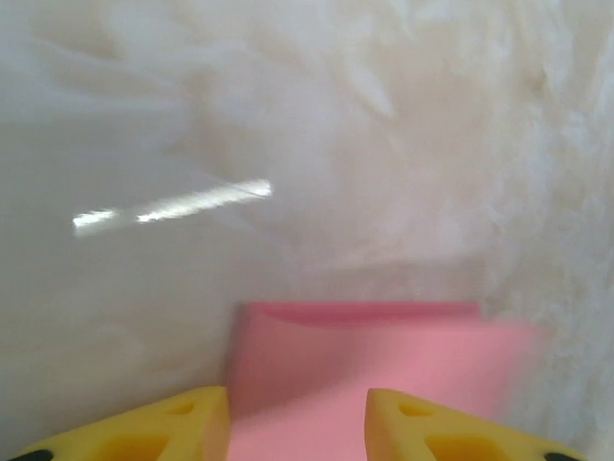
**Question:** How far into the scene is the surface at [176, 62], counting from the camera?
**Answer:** It's 8.4 centimeters away.

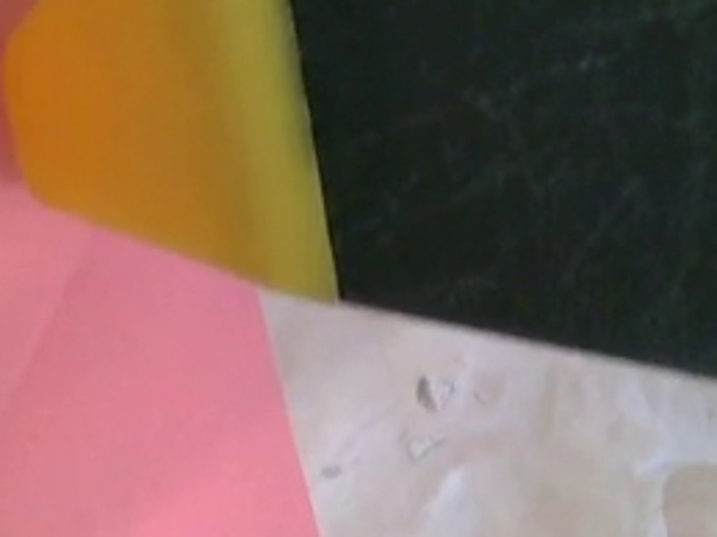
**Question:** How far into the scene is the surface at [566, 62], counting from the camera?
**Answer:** It's 6.6 centimeters away.

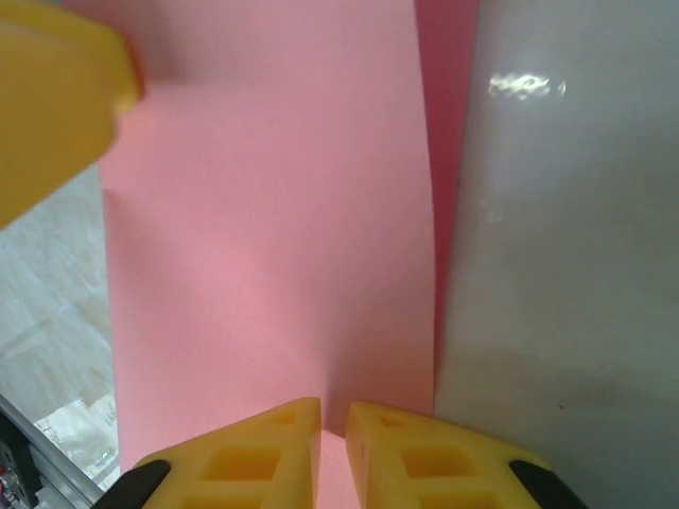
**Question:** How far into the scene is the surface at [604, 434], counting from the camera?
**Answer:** It's 6.1 centimeters away.

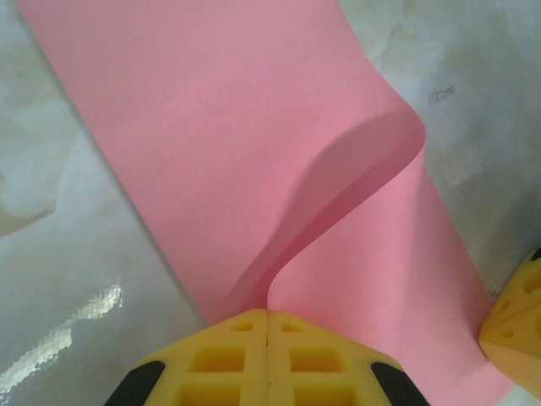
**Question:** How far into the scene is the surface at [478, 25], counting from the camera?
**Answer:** It's 13.6 centimeters away.

